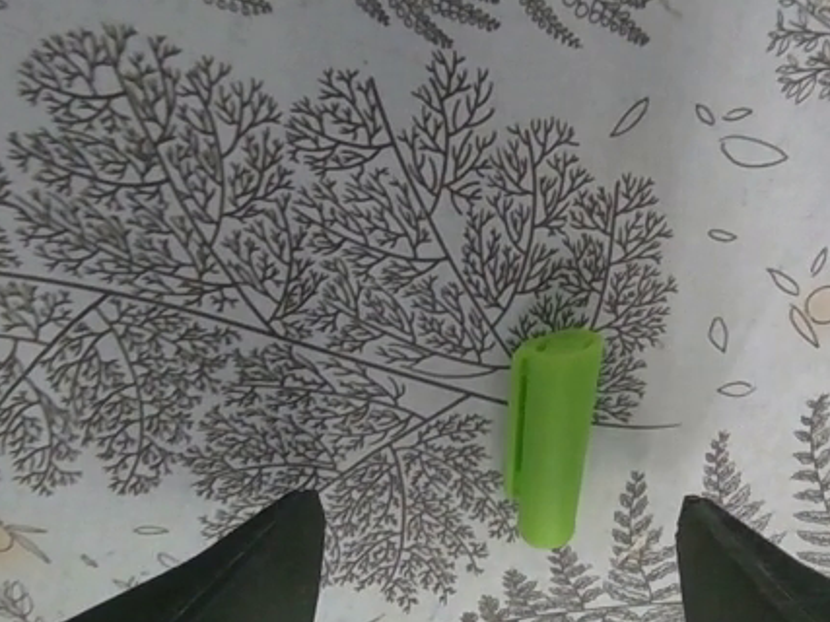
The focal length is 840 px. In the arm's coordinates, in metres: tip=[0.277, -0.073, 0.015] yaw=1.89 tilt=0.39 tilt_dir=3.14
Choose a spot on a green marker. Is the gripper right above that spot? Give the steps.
Green marker: pixel (560, 358)
Where the gripper would land: (497, 484)
Error right in the picture ≈ 0.010 m
Error up in the picture ≈ 0.029 m
Picture right, in the arm's axes = (cos(yaw), sin(yaw)) = (cos(1.89), sin(1.89)) = (-0.314, 0.949)
Picture up, in the arm's axes = (-sin(yaw), cos(yaw)) = (-0.949, -0.314)
Move = error right × picture right + error up × picture up = 0.010 × (-0.314, 0.949) + 0.029 × (-0.949, -0.314) = (-0.031, 0.000) m
Goal = tip + move = (0.277, -0.073) + (-0.031, 0.000) = (0.246, -0.073) m
Distance to move = √((-0.031)² + 0.000²) = 0.031 m
Lined up (within 0.02 m)? 0.031 ≥ 0.02, so no
